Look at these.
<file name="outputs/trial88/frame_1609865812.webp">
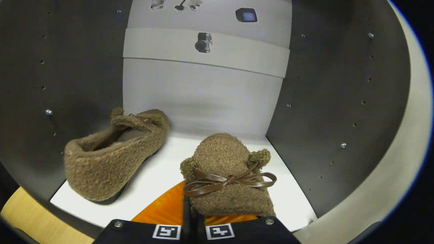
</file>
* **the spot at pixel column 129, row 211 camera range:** 5 inches.
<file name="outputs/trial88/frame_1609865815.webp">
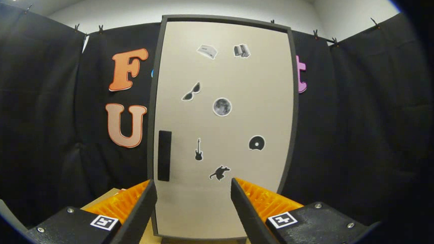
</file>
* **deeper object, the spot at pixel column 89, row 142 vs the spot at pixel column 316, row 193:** The spot at pixel column 316, row 193.
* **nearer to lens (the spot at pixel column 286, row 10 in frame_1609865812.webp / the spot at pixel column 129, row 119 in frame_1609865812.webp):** The spot at pixel column 129, row 119 in frame_1609865812.webp.
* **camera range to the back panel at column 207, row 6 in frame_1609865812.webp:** 10 inches.
